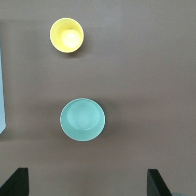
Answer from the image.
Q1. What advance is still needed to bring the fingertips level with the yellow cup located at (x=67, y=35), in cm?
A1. Looks like 38.2 cm.

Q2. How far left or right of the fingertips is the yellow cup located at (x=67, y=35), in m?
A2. Best guess: 0.081 m left.

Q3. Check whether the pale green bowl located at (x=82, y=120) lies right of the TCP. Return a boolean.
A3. false

